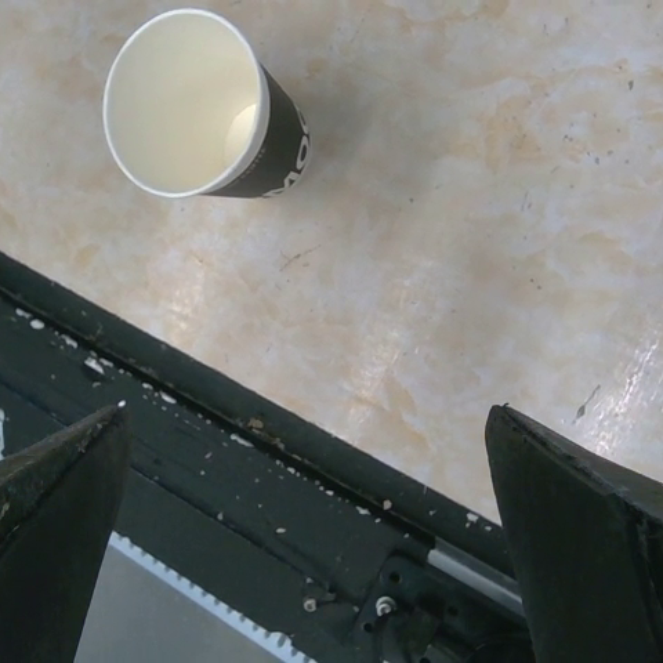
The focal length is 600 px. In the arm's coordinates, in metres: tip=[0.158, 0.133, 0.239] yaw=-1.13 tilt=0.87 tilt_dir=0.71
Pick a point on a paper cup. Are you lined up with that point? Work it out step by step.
Paper cup: at (207, 134)
Where the gripper would land if it went straight down: (428, 355)
Error right in the picture ≈ -0.138 m
Error up in the picture ≈ 0.139 m
Picture right, in the arm's axes = (cos(yaw), sin(yaw)) = (cos(-1.13), sin(-1.13)) = (0.427, -0.904)
Picture up, in the arm's axes = (-sin(yaw), cos(yaw)) = (0.904, 0.427)
Move = error right × picture right + error up × picture up = -0.138 × (0.427, -0.904) + 0.139 × (0.904, 0.427) = (0.067, 0.184) m
Target = tip + move = (0.158, 0.133) + (0.067, 0.184) = (0.225, 0.317) m
Length of the move = √(0.067² + 0.184²) = 0.196 m
Lined up (within 0.02 m)? 0.196 ≥ 0.02, so no
